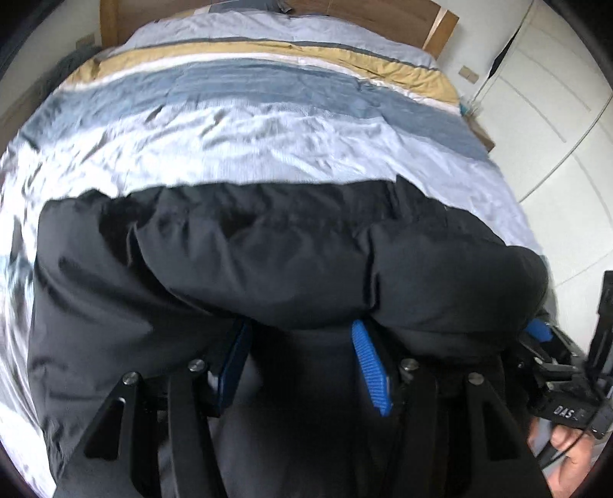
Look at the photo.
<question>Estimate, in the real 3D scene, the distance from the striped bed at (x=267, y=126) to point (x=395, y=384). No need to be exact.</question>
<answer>About 398 millimetres.</answer>
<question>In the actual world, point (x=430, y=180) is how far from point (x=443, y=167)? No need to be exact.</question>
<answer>Close to 92 millimetres.</answer>
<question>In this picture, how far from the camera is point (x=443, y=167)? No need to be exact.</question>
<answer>Point (x=443, y=167) sits about 421 millimetres away.</answer>
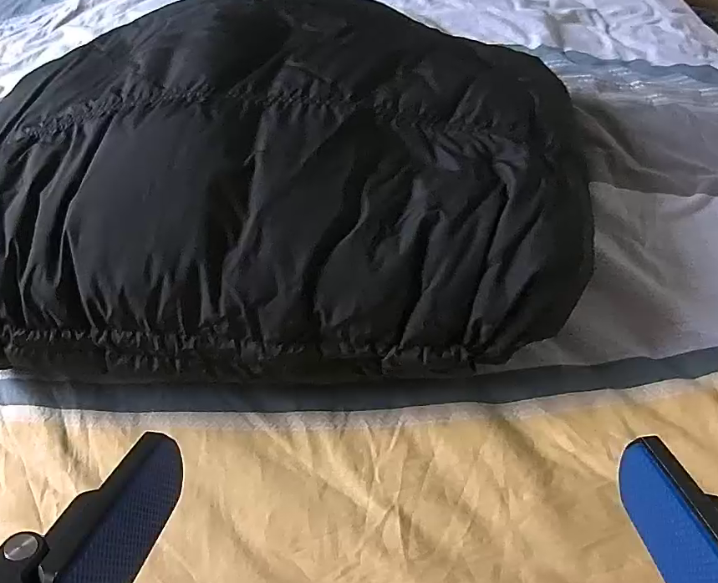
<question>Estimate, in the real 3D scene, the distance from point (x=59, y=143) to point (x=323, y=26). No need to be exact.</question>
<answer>About 230 millimetres.</answer>
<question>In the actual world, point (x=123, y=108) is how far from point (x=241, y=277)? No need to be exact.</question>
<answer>Close to 169 millimetres.</answer>
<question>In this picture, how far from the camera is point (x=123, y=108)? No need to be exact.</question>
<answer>Point (x=123, y=108) sits about 330 millimetres away.</answer>
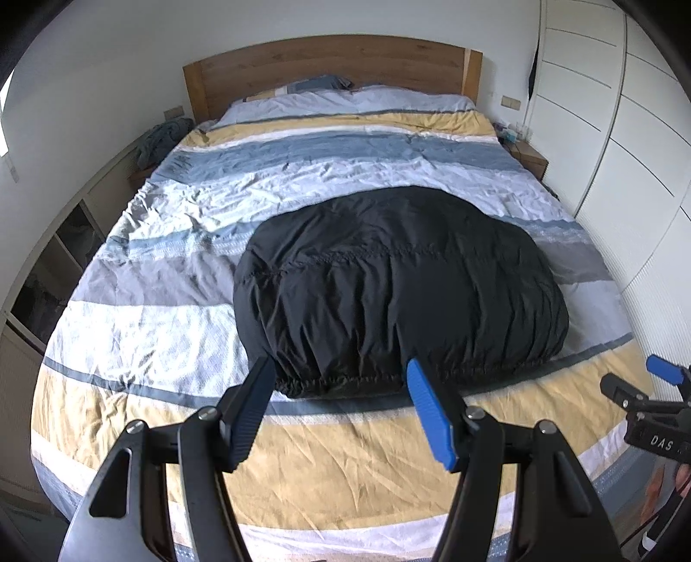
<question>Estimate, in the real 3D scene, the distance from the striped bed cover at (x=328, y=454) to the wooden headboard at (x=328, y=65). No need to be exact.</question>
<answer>About 1725 millimetres.</answer>
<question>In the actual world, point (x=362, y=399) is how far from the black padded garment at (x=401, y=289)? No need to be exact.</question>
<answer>Close to 172 millimetres.</answer>
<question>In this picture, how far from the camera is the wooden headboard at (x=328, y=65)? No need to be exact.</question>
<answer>The wooden headboard at (x=328, y=65) sits about 1120 millimetres away.</answer>
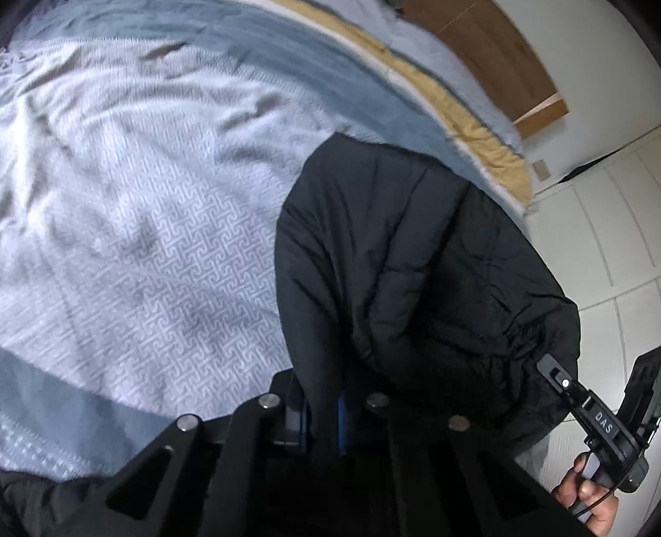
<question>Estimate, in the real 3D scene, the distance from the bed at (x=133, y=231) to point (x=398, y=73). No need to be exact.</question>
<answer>About 661 millimetres.</answer>
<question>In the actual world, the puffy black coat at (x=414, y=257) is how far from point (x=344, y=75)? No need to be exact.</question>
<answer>Close to 346 millimetres.</answer>
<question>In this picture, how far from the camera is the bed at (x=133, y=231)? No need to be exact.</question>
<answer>The bed at (x=133, y=231) sits about 116 millimetres away.</answer>
